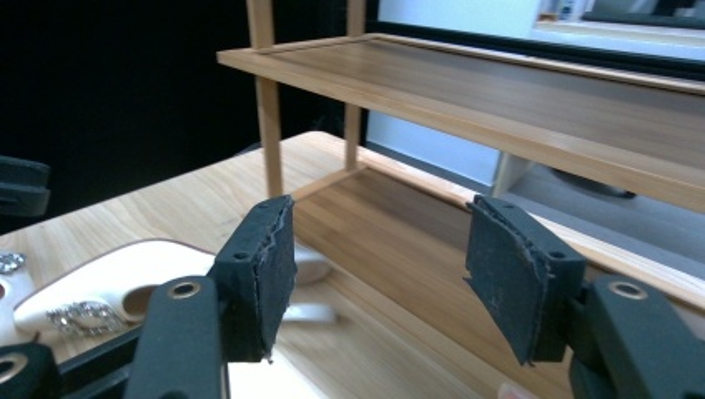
Relative to the camera, the surface at (x=587, y=168) sits at a depth of 0.186 meters.
The surface at (x=629, y=286) has a depth from the camera of 0.065 meters.
Comparing the white shoe at (x=125, y=291) with the surface at (x=386, y=306), the nearer to the camera is the white shoe at (x=125, y=291).
The estimated depth of the surface at (x=409, y=334) from the camera is 0.288 meters.
In camera coordinates, the surface at (x=210, y=148) has a depth of 0.993 meters.
Weighing the surface at (x=577, y=203) against the surface at (x=210, y=246) for camera distance, the nearer is the surface at (x=210, y=246).
